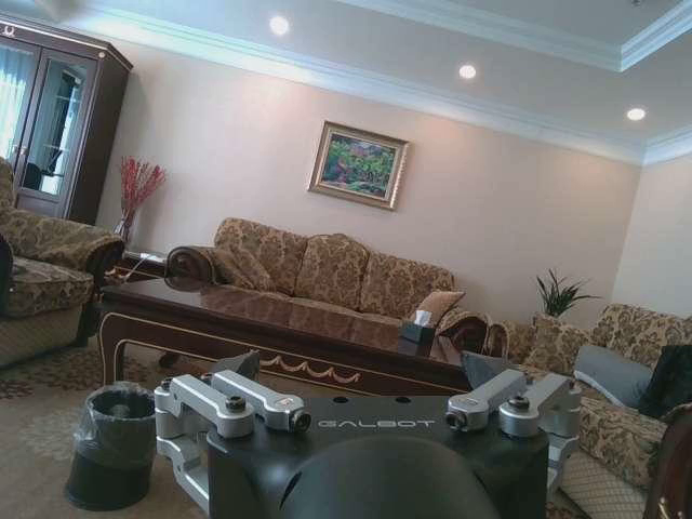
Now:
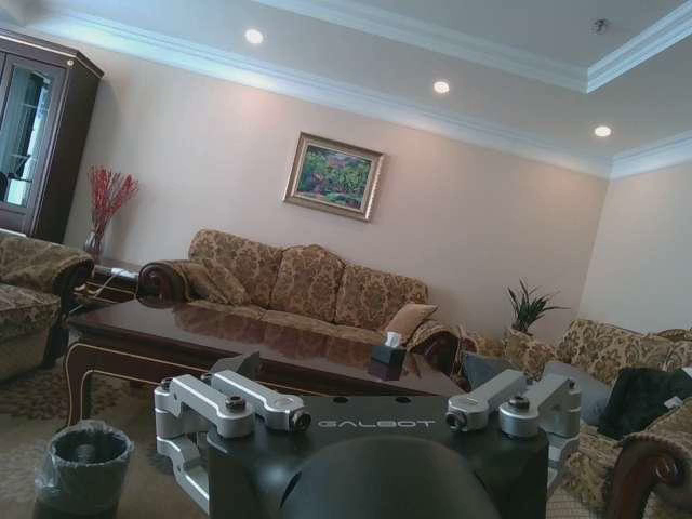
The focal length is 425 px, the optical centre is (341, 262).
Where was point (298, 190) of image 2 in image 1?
[323, 179]
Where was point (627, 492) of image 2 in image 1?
[677, 467]
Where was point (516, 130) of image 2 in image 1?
[544, 116]
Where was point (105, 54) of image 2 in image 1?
[134, 48]
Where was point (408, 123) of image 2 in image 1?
[433, 111]
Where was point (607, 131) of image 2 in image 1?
[641, 114]
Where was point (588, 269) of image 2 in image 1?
[621, 259]
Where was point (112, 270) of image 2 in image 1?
[141, 255]
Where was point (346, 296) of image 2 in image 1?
[371, 284]
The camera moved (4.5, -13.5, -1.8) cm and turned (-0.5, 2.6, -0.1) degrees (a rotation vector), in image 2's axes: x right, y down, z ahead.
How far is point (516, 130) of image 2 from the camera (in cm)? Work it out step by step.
Match in image 1: (544, 116)
Lens distortion: small
With the camera's turn undone = (544, 116) rotated by (0.5, -2.6, 0.1) degrees = (522, 115)
Shift in y = 115 - 130 = -15 px
Pixels from centre = 115 - 262 = -147 px
Depth = (focal length * move down - pixels from centre * move ahead) / shift = (425 * (-13.5) - (-147) * (-1.8)) / (-15) = (-5737.5 - 264.6) / (-15) = -6002.1 / (-15) = 400.1 cm
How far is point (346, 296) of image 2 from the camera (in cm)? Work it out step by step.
Match in image 1: (371, 284)
Lens distortion: small
With the camera's turn undone = (371, 284) rotated by (0.5, -2.6, 0.1) degrees = (352, 280)
Shift in y = 280 - 296 = -16 px
Pixels from centre = 280 - 262 = 18 px
Depth = (focal length * move down - pixels from centre * move ahead) / shift = (425 * (-13.5) - 18 * (-1.8)) / (-16) = (-5737.5 - (-32.4)) / (-16) = -5705.1 / (-16) = 356.6 cm
